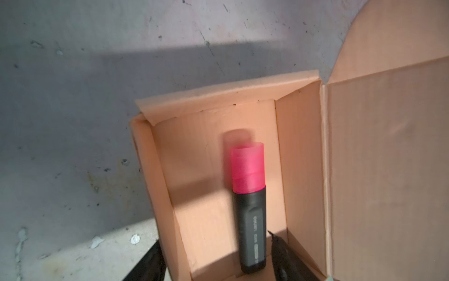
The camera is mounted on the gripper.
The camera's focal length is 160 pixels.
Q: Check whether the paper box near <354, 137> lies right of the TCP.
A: yes
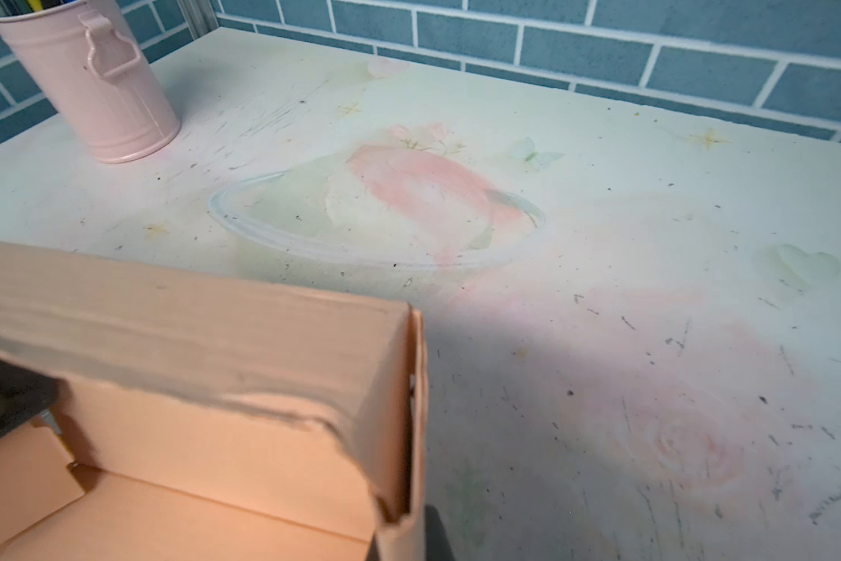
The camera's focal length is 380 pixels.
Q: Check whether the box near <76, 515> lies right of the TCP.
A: no
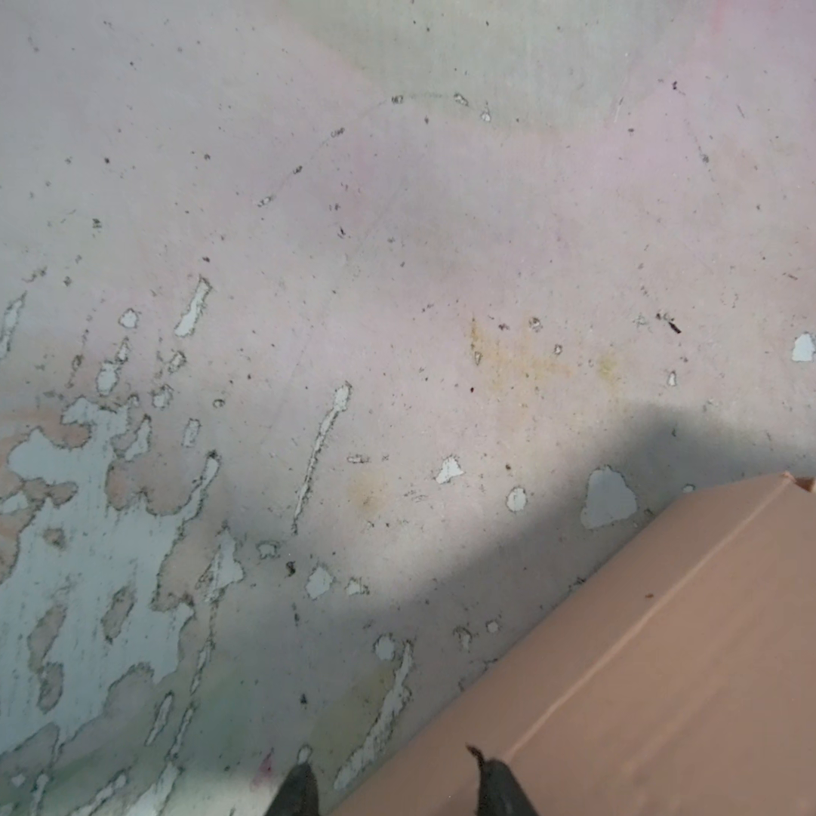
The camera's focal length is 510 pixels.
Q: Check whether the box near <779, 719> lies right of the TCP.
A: yes
